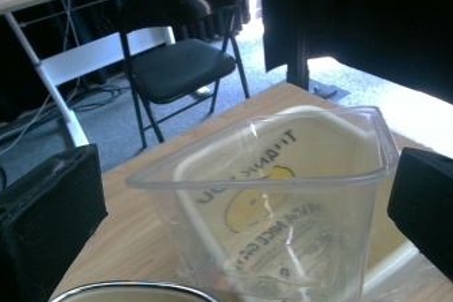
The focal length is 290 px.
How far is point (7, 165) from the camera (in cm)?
156.4
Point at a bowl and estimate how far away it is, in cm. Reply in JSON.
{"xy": [135, 293], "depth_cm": 19.3}
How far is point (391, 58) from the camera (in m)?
1.232
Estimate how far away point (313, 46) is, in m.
1.453
